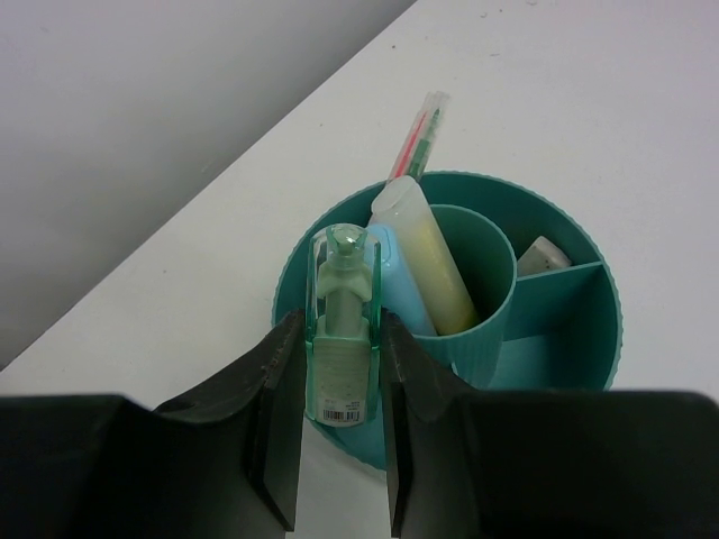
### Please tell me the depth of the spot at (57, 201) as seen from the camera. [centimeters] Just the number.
40.0

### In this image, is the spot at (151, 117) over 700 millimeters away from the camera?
no

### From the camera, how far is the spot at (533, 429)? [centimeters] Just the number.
3.3

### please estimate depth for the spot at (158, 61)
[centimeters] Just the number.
41.4

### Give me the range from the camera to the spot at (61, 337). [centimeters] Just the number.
33.0

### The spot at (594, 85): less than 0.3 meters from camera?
no

